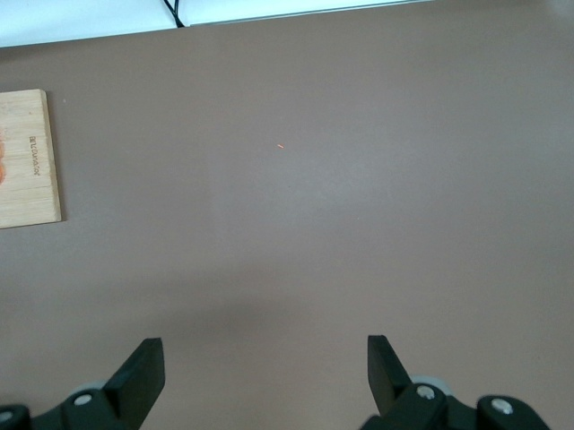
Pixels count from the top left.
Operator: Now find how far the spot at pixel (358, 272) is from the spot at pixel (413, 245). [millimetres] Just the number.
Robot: 116
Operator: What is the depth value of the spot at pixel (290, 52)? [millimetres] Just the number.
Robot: 640
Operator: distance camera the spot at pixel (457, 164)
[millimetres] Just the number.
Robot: 647
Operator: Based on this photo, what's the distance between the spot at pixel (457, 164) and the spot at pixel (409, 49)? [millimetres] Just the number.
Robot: 233
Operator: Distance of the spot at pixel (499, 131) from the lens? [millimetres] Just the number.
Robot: 648
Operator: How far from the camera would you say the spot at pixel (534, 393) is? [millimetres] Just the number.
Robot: 652
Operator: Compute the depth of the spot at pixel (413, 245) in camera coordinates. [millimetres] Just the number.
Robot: 646
